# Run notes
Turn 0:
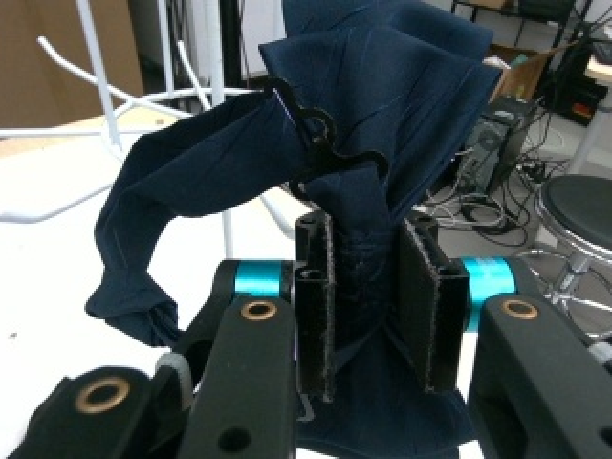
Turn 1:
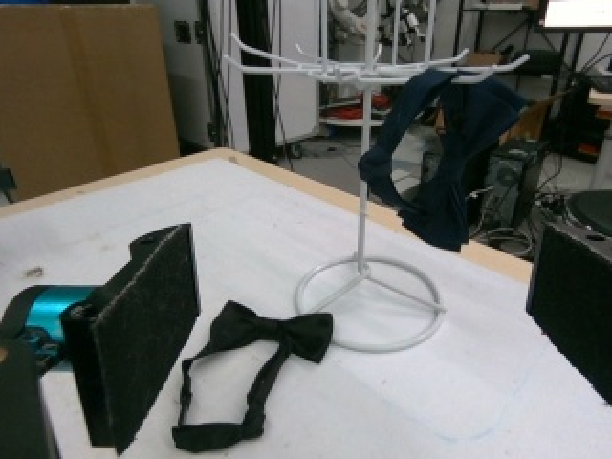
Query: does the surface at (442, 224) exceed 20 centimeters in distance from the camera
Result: Yes.
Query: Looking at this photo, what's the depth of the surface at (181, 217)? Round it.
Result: Approximately 55 centimeters.
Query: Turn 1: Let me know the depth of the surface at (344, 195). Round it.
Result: Approximately 64 centimeters.
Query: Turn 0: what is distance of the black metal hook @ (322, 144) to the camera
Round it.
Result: Approximately 10 centimeters.
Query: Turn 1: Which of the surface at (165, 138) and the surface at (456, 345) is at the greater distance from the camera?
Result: The surface at (165, 138).
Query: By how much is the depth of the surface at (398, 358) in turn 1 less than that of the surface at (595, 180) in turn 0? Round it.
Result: 69 centimeters.
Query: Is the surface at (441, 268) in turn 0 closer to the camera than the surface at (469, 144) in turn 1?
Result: Yes.
